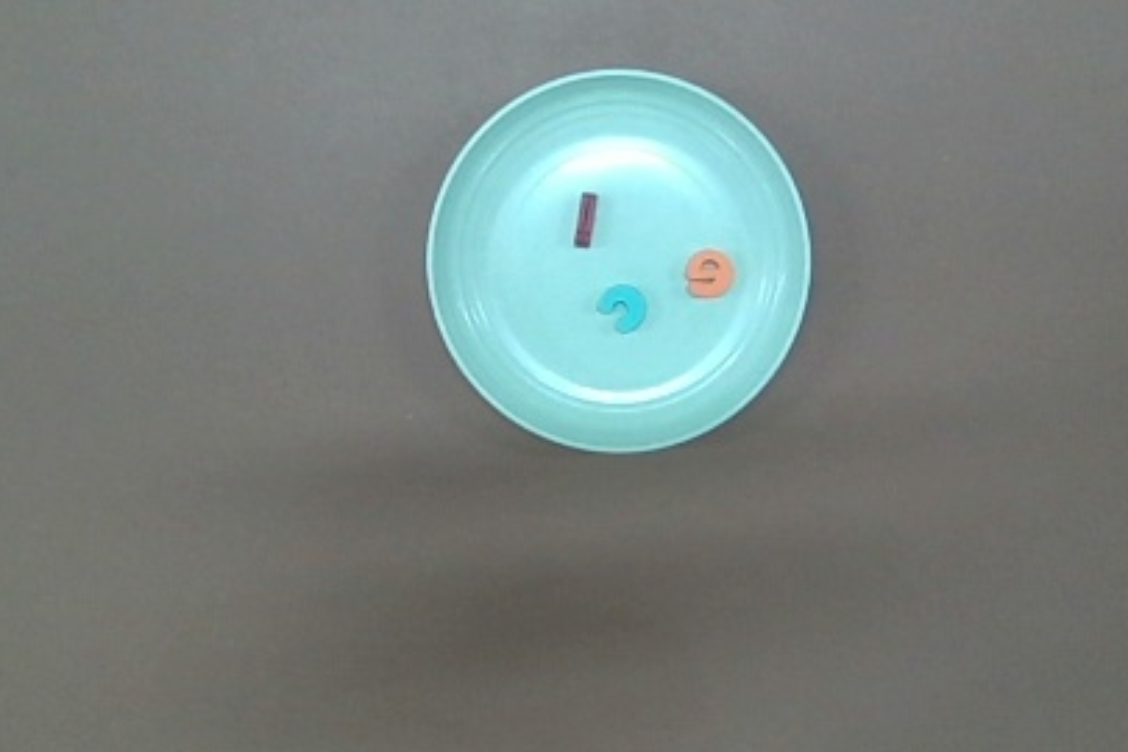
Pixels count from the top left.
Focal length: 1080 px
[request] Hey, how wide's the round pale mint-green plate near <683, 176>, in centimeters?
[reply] about 19.7 cm
